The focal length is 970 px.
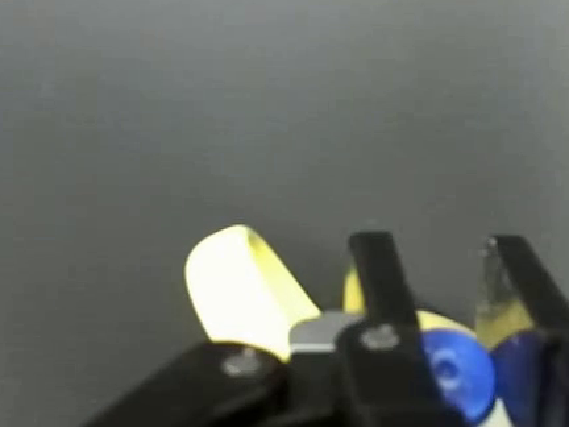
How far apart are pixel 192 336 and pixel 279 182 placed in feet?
0.164

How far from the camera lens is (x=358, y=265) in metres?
0.157

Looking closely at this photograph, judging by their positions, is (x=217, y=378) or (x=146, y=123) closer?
(x=217, y=378)

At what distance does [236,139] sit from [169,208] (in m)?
0.027

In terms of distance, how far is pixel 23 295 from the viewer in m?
0.274

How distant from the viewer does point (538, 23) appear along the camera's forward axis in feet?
0.852

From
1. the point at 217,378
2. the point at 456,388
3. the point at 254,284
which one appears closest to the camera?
the point at 217,378

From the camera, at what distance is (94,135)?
0.269m

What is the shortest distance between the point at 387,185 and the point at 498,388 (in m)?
0.116

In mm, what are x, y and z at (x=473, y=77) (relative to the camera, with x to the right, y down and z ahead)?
(51, -37, 262)

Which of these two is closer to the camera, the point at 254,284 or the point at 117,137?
the point at 254,284

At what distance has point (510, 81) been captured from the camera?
0.858ft

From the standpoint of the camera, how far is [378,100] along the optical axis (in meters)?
0.264

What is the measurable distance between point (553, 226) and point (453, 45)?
5.6 centimetres

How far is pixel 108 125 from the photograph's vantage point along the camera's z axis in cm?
26.8

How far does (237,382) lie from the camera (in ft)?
0.384

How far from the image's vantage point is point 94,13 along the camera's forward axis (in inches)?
10.47

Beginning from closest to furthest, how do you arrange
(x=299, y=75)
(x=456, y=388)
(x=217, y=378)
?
(x=217, y=378), (x=456, y=388), (x=299, y=75)

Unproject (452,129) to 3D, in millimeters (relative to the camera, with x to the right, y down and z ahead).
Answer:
(46, -23, 263)

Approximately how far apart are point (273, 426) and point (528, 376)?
0.046 m

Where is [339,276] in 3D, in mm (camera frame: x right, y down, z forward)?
(15, 17, 269)

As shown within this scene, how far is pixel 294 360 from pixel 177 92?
0.487 ft

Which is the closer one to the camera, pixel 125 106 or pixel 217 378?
pixel 217 378
